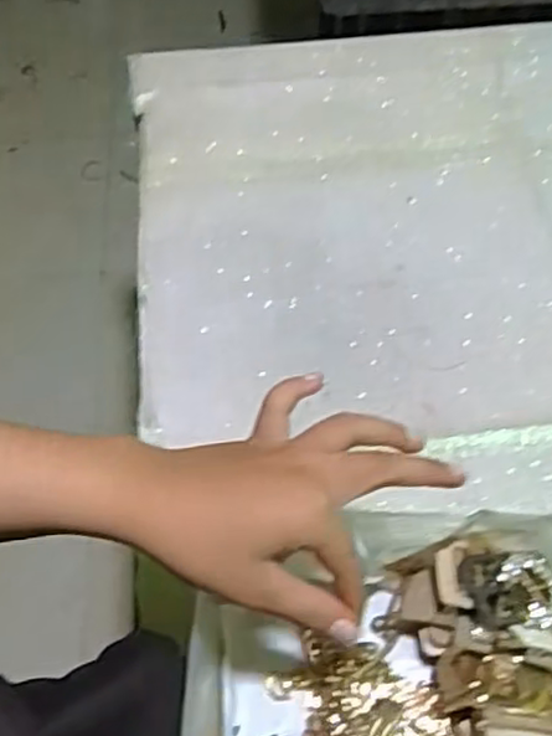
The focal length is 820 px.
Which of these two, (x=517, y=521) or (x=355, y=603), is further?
(x=517, y=521)

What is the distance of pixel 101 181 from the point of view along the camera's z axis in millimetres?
1756

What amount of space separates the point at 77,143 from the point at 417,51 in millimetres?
1233

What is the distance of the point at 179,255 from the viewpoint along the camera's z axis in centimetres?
62.8

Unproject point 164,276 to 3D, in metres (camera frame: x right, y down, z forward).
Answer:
(-0.084, -0.069, 0.613)

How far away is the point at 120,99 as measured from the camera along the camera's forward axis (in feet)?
6.096

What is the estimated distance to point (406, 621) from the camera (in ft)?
1.456

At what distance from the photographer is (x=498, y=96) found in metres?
0.714

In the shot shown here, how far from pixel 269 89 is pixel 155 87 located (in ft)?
0.337

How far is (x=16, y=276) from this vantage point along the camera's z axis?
5.470ft

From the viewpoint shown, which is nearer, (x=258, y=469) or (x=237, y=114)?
(x=258, y=469)

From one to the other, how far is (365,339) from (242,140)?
0.762ft

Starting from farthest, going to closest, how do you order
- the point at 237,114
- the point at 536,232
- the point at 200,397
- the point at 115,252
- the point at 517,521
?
the point at 115,252 > the point at 237,114 > the point at 536,232 > the point at 200,397 > the point at 517,521

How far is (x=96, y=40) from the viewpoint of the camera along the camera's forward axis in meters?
2.034

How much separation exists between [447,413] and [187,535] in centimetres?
25.1

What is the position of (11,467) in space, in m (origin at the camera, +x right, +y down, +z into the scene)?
(-0.110, 0.041, 0.340)

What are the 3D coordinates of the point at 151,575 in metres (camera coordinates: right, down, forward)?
(-0.073, 0.122, 0.482)

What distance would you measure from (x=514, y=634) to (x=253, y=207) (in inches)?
15.18

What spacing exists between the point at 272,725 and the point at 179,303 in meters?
0.295

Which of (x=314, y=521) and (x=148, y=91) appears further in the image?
(x=148, y=91)

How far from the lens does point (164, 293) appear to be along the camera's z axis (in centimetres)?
60.4

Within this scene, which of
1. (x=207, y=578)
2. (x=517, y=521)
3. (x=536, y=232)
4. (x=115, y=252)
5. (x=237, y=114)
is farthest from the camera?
(x=115, y=252)

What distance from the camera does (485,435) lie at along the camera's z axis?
1.751ft
